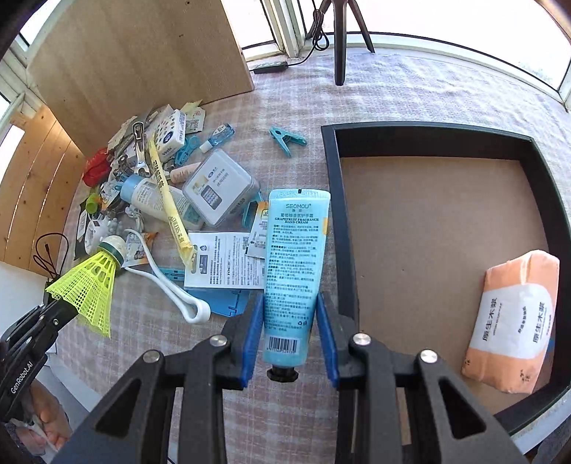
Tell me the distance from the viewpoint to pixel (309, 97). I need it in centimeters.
30.3cm from the camera.
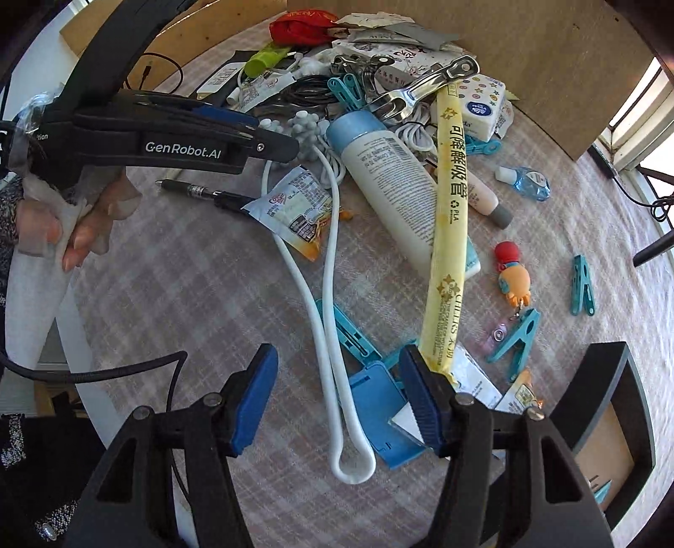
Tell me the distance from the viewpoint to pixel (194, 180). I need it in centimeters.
19.9cm from the camera.
